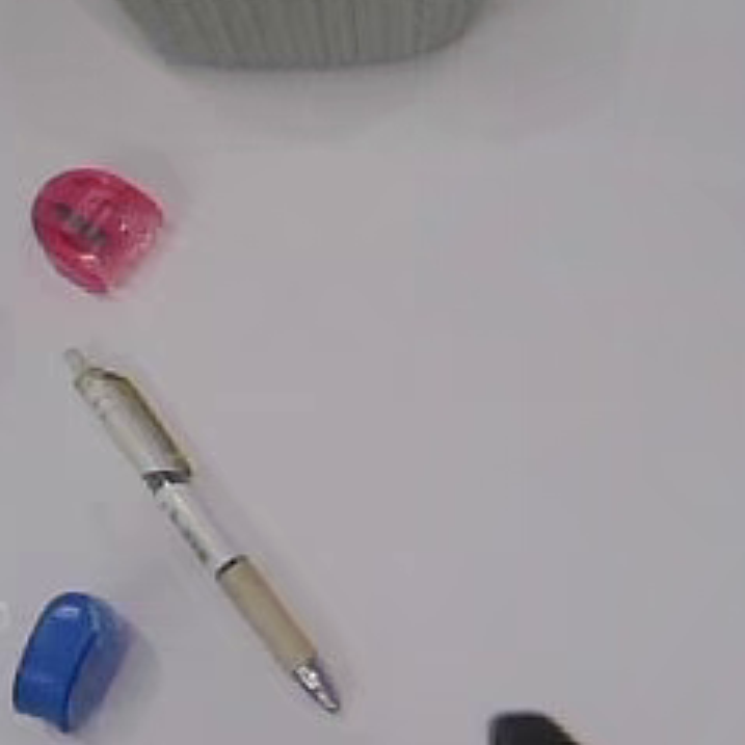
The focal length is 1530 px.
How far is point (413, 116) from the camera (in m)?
0.53
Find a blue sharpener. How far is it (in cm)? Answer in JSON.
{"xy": [76, 643], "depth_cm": 44.1}
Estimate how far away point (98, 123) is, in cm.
54.5
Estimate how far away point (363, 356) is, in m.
0.50
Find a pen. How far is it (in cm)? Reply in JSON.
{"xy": [110, 394], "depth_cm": 49.7}
